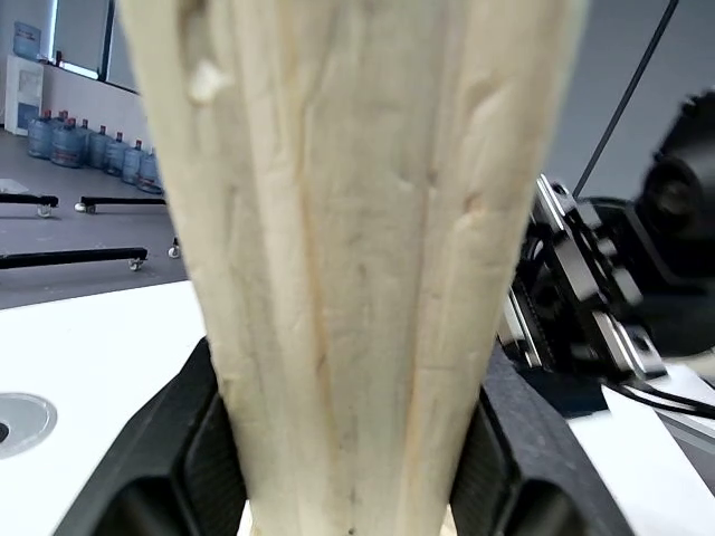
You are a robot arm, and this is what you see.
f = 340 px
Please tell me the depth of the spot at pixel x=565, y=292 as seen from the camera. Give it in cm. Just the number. 13.0
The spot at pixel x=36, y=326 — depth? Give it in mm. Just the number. 301
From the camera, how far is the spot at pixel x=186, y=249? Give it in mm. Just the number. 49
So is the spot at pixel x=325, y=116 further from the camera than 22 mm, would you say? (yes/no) Yes.
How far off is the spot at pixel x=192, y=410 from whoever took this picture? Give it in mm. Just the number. 54
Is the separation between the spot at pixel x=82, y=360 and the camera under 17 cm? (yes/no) No.
